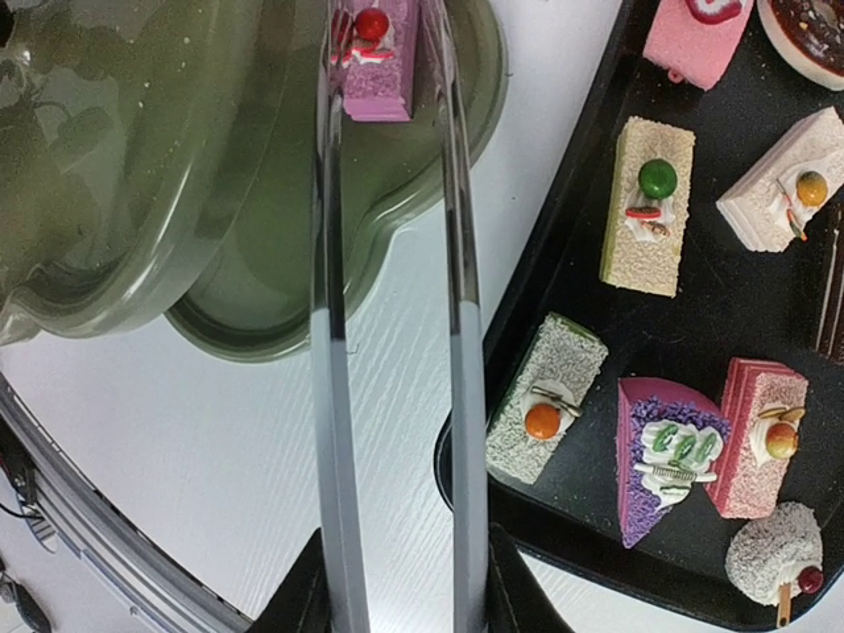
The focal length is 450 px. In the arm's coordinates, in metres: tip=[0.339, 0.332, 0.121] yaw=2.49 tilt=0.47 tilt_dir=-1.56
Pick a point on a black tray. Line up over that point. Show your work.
Black tray: pixel (743, 303)
Going straight down, the gripper lands at: (486, 406)
Error right in the picture ≈ 0.121 m
Error up in the picture ≈ 0.048 m
Picture right, in the arm's axes = (cos(yaw), sin(yaw)) = (cos(2.49), sin(2.49)) = (-0.795, 0.606)
Picture up, in the arm's axes = (-sin(yaw), cos(yaw)) = (-0.606, -0.795)
Move = error right · picture right + error up · picture up = 0.121 · (-0.795, 0.606) + 0.048 · (-0.606, -0.795) = (-0.125, 0.035) m
Target = tip + move = (0.339, 0.332) + (-0.125, 0.035) = (0.214, 0.367) m
Length of the move = √((-0.125)² + 0.035²) = 0.130 m
Lined up before the move (within 0.02 m)? 0.130 ≥ 0.02, so no
